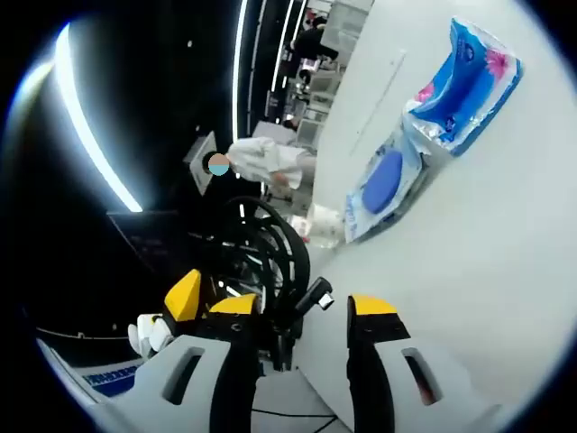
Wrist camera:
Can you estimate how far the spot at pixel (x=427, y=69) is from the spot at pixel (x=316, y=112), in mm?

3515mm.

Using depth, how far is the spot at pixel (x=405, y=265) from the spot at pixel (x=398, y=157), in mm?

139mm.

Let me know how far beyond the spot at pixel (x=405, y=265) the spot at pixel (x=228, y=78) sits along the viewing direction. (in mm)

2998mm.

Looking at this photo, what's the depth of the spot at pixel (x=316, y=112), in mm?

3260mm.

